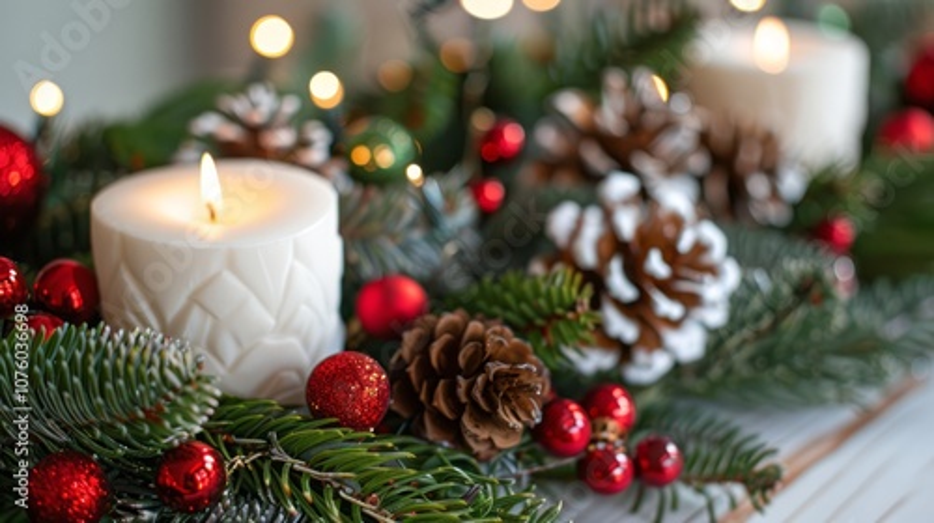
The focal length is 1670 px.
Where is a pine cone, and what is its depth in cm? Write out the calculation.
Location: (647, 273)
Endpoints: (598, 189), (699, 357)
Span in the image = √((699 − 598)² + (357 − 189)²) = 196 px
Actual span ≈ 6.8 cm
Distance = focal length × actual span ÷ span in the image = 1670 × 6.8 ÷ 196 = 57.9 cm
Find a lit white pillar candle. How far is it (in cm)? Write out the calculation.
Location: (226, 268)
Endpoints: (96, 197), (342, 333)
Span in the image = √((342 − 96)² + (333 − 197)²) = 281 px
Actual span ≈ 8.7 cm
Distance = focal length × actual span ÷ span in the image = 1670 × 8.7 ÷ 281 = 51.7 cm
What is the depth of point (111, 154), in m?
0.651
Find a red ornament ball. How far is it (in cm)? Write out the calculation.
Location: (348, 391)
Endpoints: (309, 380), (387, 400)
Span in the image = √((387 − 309)² + (400 − 380)²) = 81 px
Actual span ≈ 2.4 cm
Distance = focal length × actual span ÷ span in the image = 1670 × 2.4 ÷ 81 = 49.5 cm
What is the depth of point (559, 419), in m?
0.530
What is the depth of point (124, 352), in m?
0.454
